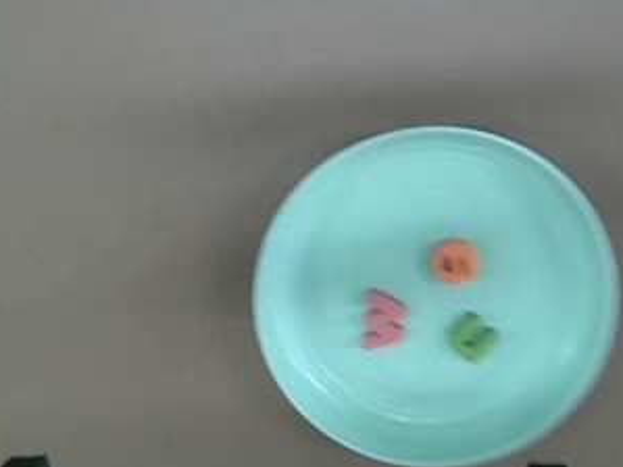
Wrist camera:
**Question:** What distance is there between the pale green plate at (x=534, y=236) and the surface at (x=36, y=176)?
A: 2.684 metres
B: 0.606 metres
C: 0.288 metres
D: 1.275 metres
**Answer:** C

**Question:** What is the direct line distance between the surface at (x=621, y=232) and the surface at (x=140, y=7)?
A: 0.200 metres
B: 0.135 metres
C: 0.091 metres
D: 0.298 metres
**Answer:** D

**Question:** Need depth of the pale green plate at (x=534, y=236) from the camera.
A: 0.855 metres
B: 0.451 metres
**Answer:** B

**Question:** What's the distance to the surface at (x=36, y=176) from the camera position?
A: 0.691 metres
B: 0.473 metres
**Answer:** B

**Question:** How far does the camera sit from the surface at (x=311, y=171)?
A: 0.244 metres
B: 0.458 metres
**Answer:** B

**Question:** Looking at this photo, what's the depth of the surface at (x=621, y=232)?
A: 0.451 metres
B: 0.971 metres
**Answer:** A

**Question:** how far between the surface at (x=311, y=171) and the surface at (x=517, y=92)
A: 0.071 metres
B: 0.123 metres
**Answer:** B

